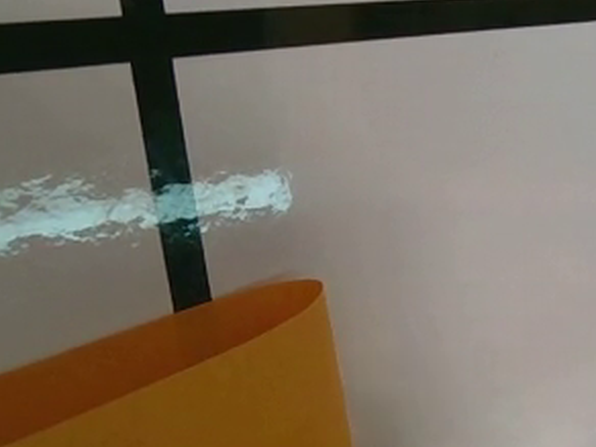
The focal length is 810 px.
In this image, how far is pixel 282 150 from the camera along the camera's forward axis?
83 mm

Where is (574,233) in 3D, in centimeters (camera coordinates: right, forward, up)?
(3.8, 10.7, -0.1)

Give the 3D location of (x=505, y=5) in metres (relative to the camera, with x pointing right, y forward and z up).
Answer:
(0.025, 0.097, 0.027)

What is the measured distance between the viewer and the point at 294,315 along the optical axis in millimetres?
84

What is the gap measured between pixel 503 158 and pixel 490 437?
3.6 centimetres

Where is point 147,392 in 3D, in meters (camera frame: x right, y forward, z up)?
(-0.013, 0.074, -0.015)

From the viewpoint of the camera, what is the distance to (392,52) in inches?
3.50

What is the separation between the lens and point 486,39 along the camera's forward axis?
3.78 inches

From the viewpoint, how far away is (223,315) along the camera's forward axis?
81 millimetres

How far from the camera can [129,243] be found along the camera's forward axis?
0.08 metres

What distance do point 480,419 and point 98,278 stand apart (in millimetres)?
52

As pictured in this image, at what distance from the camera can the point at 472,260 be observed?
98mm

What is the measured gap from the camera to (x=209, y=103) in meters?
0.08

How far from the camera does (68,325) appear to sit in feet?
0.24

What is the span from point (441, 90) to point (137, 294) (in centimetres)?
4.2

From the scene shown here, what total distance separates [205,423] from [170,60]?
3.4 centimetres

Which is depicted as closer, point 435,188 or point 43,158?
point 43,158
